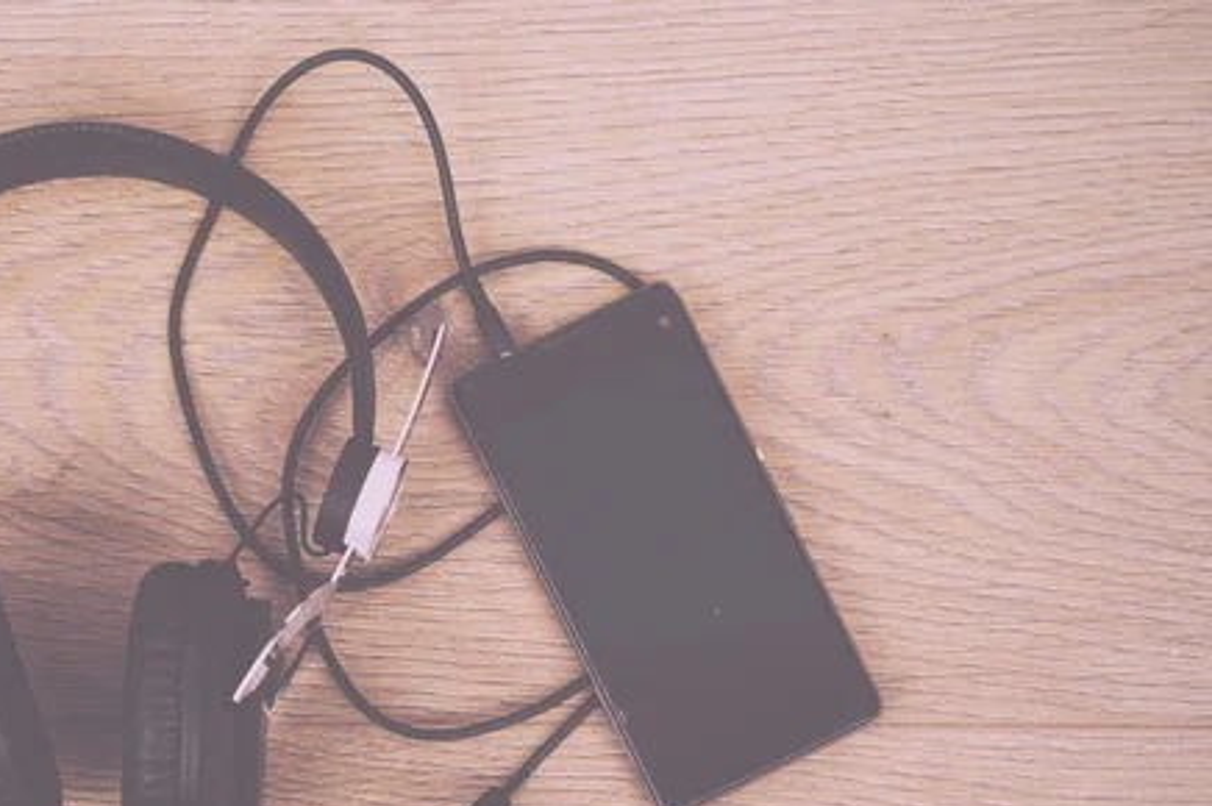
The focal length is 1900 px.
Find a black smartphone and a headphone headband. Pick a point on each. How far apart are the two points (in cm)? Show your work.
Black smartphone: pixel (665, 548), depth ≈ 57.9 cm
Headphone headband: pixel (37, 168), depth ≈ 53.8 cm
Gap in the image plane ≈ 21.3 cm
Depth gap = 57.9 − 53.8 = 4.1 cm
Total distance = √(gap in the image plane² + depth gap²) = √(21.3² + 4.1²) = 21.7 cm
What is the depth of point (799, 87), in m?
0.588
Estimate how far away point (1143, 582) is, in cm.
58.8
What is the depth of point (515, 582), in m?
0.586
